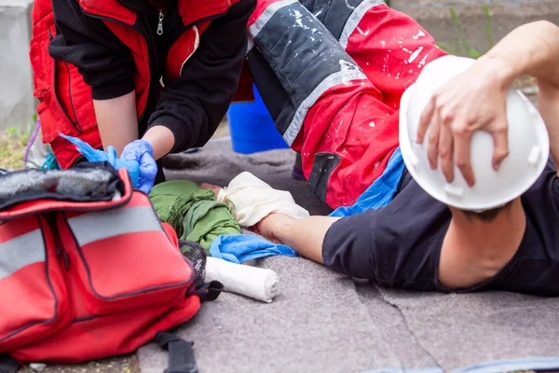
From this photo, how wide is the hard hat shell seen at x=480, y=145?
About 21 centimeters
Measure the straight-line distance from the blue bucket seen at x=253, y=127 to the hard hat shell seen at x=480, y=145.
About 128 centimeters
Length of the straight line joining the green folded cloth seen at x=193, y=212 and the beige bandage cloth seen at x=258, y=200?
About 15 centimeters
